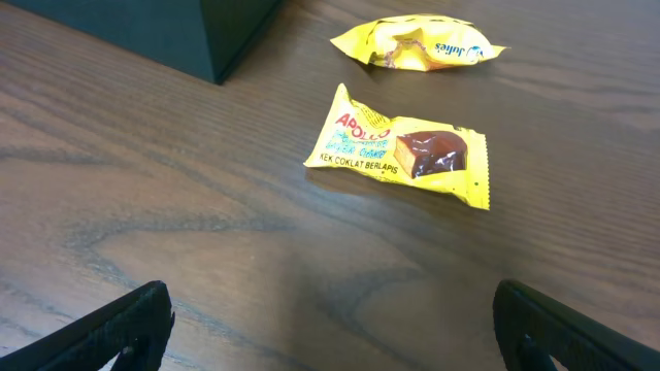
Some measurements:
Do we move right or left to line up with the yellow packet at 420,154? Use a full sentence.
In this image, the yellow packet at 420,154 sits on the gripper's right.
How far does the TCP still need to travel forward to reach the level of the yellow packet at 420,154? Use a full sentence.
The remaining forward travel before the fingers are even with the yellow packet at 420,154 is 4.4 inches.
